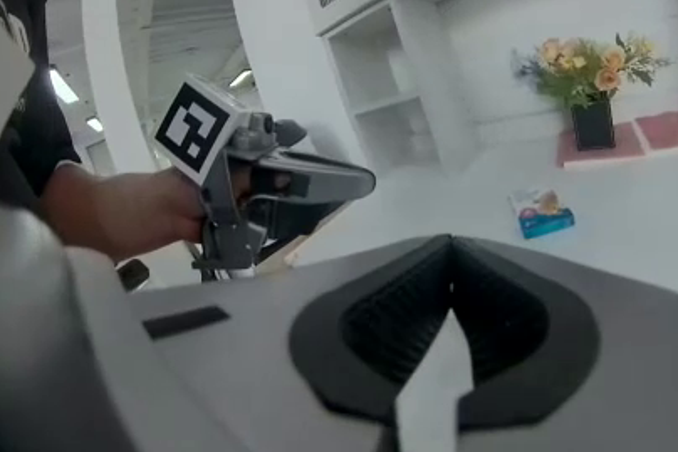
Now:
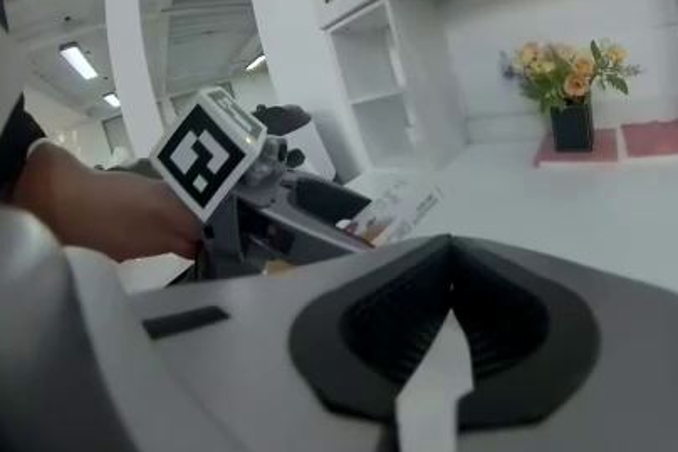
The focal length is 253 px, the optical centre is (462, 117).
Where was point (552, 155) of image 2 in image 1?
[575, 154]
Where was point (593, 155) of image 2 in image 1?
[617, 151]
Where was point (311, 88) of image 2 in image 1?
[306, 100]
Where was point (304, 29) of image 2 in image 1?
[298, 36]
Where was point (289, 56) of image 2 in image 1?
[281, 67]
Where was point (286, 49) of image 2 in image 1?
[277, 60]
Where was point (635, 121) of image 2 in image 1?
[648, 114]
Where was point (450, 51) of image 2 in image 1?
[455, 53]
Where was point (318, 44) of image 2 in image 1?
[314, 52]
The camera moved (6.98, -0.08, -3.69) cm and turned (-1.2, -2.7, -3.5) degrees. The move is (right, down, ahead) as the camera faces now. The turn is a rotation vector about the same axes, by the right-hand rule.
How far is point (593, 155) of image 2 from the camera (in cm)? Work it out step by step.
Match in image 1: (617, 151)
Lens distortion: too large to triangulate
Estimated depth ≈ 55.1 cm
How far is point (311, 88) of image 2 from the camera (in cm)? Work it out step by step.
Match in image 1: (306, 100)
Lens distortion: too large to triangulate
Estimated depth ≈ 126.5 cm
